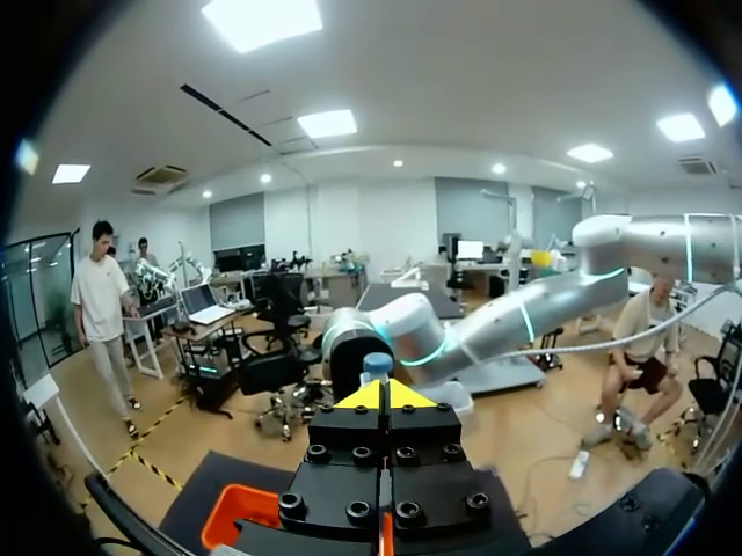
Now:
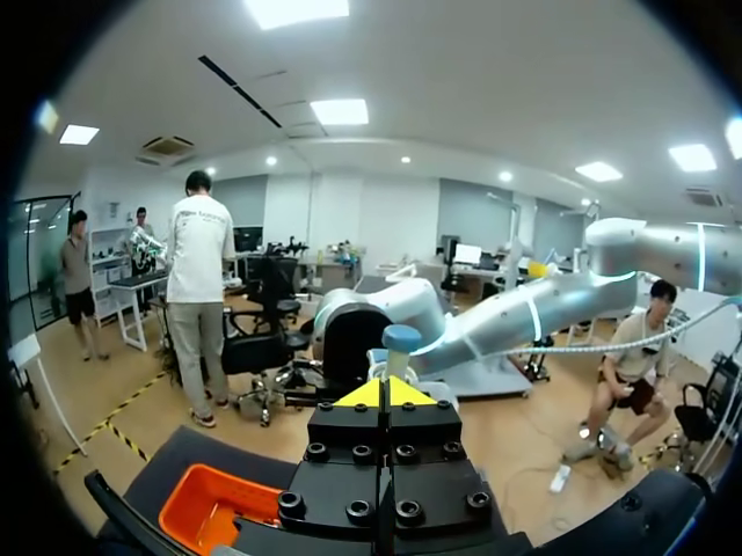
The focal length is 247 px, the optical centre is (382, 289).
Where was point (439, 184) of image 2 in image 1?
[435, 183]
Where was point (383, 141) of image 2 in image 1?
[374, 148]
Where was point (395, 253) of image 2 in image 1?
[399, 256]
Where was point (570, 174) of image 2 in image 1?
[563, 158]
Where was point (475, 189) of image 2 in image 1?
[471, 184]
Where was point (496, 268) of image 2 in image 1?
[500, 260]
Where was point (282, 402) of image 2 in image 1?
[300, 417]
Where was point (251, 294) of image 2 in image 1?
[260, 313]
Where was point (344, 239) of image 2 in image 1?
[347, 248]
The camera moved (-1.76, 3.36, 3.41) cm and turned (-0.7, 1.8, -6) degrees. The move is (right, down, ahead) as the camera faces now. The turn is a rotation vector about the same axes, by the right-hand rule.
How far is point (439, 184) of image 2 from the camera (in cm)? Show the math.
Same point in image 1: (435, 183)
Lens distortion: too large to triangulate
Estimated depth ≈ 466.5 cm
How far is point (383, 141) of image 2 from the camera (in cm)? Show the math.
Same point in image 1: (374, 148)
Lens distortion: too large to triangulate
Estimated depth ≈ 298.0 cm
